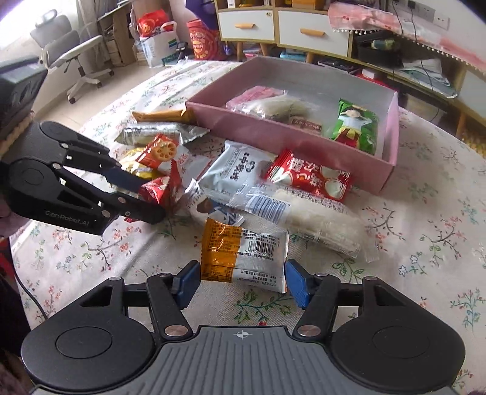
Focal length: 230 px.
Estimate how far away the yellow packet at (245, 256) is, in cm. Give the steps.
Real size ≈ 3.7 cm
Opposite edges: (241, 282), (250, 230)
Apparent size = √((250 - 241)² + (282 - 230)²) = 53 px
Distance from the camera = focal length · real size / apparent size = 230 · 3.7 / 53 = 16.1 cm
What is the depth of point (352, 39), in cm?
71.0
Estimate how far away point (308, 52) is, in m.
0.92
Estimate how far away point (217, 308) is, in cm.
16.4
